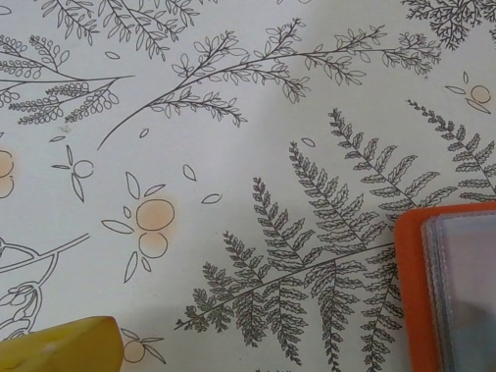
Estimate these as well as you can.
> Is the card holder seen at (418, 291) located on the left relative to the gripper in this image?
No
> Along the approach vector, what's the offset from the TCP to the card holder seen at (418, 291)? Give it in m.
0.022
